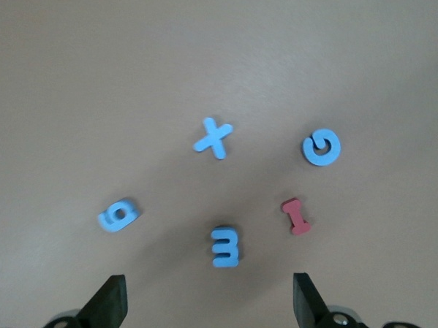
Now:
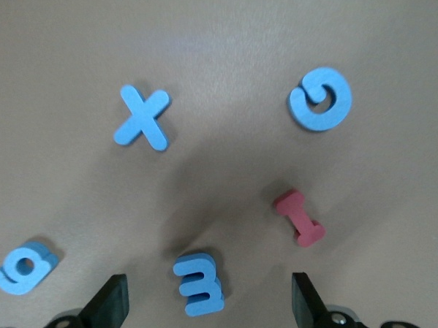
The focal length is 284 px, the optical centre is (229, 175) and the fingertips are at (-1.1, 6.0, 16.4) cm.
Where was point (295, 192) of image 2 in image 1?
[296, 200]
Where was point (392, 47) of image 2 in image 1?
[370, 124]
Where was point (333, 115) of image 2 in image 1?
[328, 157]
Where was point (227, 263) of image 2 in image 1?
[245, 237]
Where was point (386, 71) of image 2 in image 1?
[364, 138]
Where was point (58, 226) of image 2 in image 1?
[145, 193]
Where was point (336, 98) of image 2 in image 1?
[331, 148]
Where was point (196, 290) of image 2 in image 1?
[222, 250]
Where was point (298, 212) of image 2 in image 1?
[296, 212]
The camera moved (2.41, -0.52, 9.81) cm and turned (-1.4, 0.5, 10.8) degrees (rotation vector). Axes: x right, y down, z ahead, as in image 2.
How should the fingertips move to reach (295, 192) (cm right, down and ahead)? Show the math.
Same point in image 1: (296, 200)
Lens distortion: small, but the point shifts too little to triangulate reliably
Depth ≈ 15.7 cm
Right of the camera = (x − centre x) × depth / focal length = (295 − 229) × 15.7 / 284 = 3.6 cm
Down from the camera = (y − centre y) × depth / focal length = (192 − 175) × 15.7 / 284 = 0.9 cm
Offset = (right, down, depth) − fingertips = (3.6, 0.9, 15.7) − (-1.1, 6.0, 16.4) = (4.7, -5.1, -0.7) cm
Would the fingertips close on that exact spot? no
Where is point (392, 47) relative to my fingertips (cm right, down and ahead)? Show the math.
Same point in image 1: (370, 124)
Lens distortion: small
Corrected for the turn = (370, 124) rotated by (1.4, -0.5, -10.8) degrees = (355, 92)
Disparity in y = 92 − 47 = 45 px
Pixels from centre = 92 − 175 = -83 px
Depth = (focal length × move down − pixels from centre × move ahead) / disparity = (284 × (-0.52) − (-83) × 9.81) / 45 = (-147.68 − (-814.23)) / 45 = 666.55 / 45 = 14.8 cm
Right of the camera = (x − centre x) × depth / focal length = (392 − 229) × 14.8 / 284 = 8.5 cm
Down from the camera = (y − centre y) × depth / focal length = (47 − 175) × 14.8 / 284 = -6.7 cm
Offset = (right, down, depth) − fingertips = (8.5, -6.7, 14.8) − (-1.1, 6.0, 16.4) = (9.6, -12.7, -1.6) cm
Would the fingertips close on that exact spot? no
